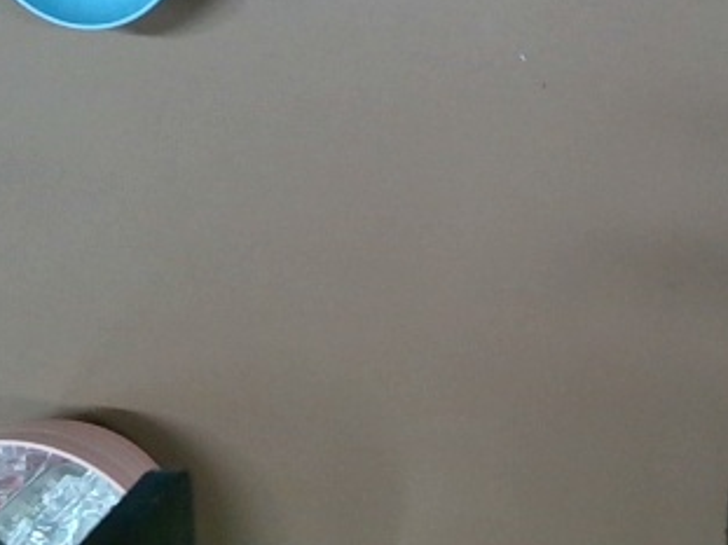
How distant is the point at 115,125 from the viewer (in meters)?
0.664

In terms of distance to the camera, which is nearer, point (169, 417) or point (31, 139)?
point (31, 139)

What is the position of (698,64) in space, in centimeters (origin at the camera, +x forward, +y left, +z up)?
(56.2, -21.9, 13.6)

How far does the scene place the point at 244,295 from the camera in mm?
683

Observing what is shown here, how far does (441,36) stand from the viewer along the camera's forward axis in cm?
59.4

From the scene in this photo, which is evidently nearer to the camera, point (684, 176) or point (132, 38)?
point (684, 176)

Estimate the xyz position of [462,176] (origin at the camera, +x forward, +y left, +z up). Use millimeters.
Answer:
(620, -68, 66)

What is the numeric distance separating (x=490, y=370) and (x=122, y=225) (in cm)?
28.3

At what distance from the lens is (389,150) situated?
62.6 cm

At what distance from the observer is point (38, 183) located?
69.0 centimetres

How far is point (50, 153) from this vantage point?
2.234ft

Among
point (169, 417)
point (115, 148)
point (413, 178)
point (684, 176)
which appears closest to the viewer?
point (684, 176)

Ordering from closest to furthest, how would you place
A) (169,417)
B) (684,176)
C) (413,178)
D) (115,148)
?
(684,176)
(413,178)
(115,148)
(169,417)

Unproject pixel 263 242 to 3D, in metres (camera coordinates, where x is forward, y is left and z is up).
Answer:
(0.667, 0.069, 0.023)

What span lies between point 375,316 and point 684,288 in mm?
220

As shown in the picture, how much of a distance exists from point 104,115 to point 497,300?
0.304m

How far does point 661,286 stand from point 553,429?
0.134m

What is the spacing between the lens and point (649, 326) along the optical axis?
624mm

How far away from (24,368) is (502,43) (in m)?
0.434

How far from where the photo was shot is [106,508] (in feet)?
2.276

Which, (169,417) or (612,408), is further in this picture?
(169,417)

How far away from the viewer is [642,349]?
63.0 centimetres

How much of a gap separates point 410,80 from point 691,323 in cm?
25.9
